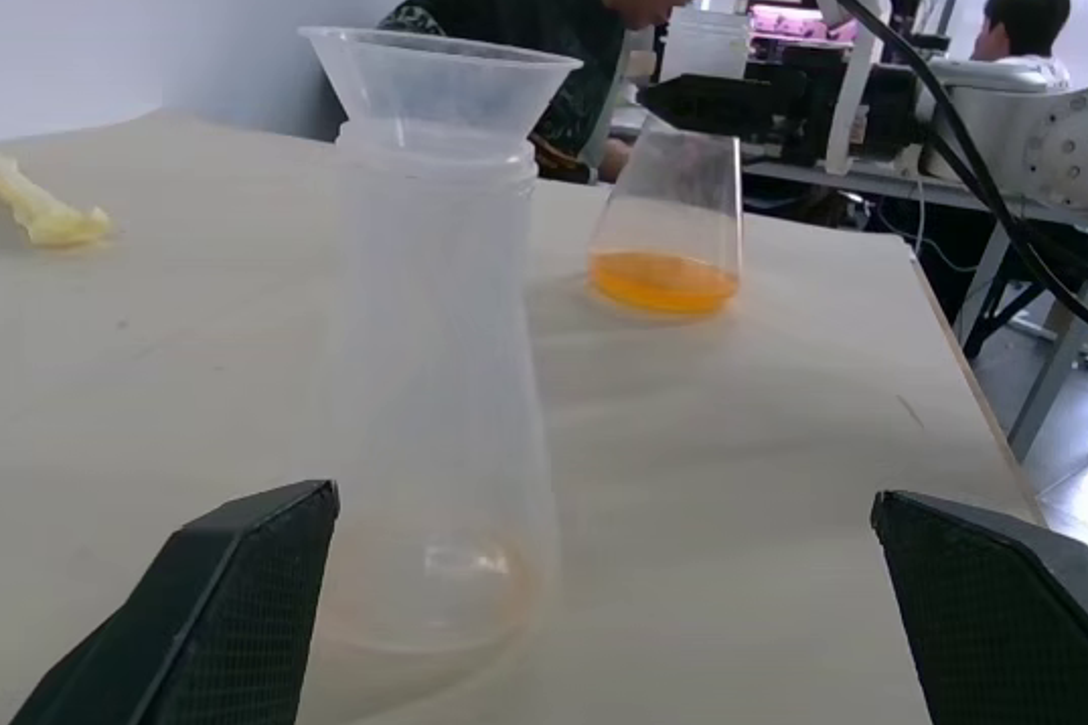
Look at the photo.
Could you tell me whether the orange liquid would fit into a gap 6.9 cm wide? yes
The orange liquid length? 8.3 cm.
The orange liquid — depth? The camera is 45.4 cm from the orange liquid.
